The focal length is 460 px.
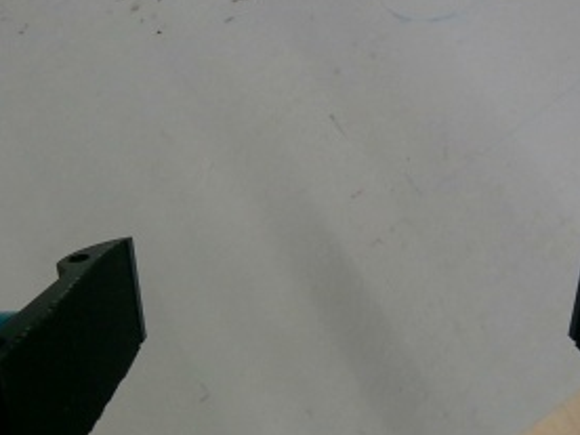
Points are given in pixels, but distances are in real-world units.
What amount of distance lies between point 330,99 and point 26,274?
0.191 metres

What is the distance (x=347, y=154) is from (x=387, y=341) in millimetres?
101

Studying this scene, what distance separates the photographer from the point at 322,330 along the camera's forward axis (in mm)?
234

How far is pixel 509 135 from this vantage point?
244 millimetres

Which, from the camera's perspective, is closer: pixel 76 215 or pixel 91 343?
pixel 91 343

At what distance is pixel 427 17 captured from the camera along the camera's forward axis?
258mm

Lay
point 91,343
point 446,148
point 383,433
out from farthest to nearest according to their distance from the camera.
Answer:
point 446,148
point 383,433
point 91,343

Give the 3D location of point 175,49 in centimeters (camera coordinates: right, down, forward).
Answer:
(-6.6, -9.7, 26.6)

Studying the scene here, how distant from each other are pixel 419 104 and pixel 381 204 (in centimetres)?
6.1

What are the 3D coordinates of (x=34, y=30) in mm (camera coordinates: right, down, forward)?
(-151, -111, 276)

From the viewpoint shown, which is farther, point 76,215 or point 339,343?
point 76,215

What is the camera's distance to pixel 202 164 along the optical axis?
253 millimetres

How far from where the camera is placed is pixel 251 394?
23.2cm

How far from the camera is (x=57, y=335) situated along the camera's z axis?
0.233 ft

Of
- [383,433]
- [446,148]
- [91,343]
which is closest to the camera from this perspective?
[91,343]

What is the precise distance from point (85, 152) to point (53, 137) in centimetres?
2.1

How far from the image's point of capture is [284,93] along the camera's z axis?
257 millimetres

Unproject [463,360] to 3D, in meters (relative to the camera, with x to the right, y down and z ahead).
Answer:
(0.088, 0.073, 0.227)

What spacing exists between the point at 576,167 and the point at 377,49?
0.126m

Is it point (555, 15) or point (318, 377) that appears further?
point (555, 15)

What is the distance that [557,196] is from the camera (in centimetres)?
23.7

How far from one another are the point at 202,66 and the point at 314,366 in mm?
177

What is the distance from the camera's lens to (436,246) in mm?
237
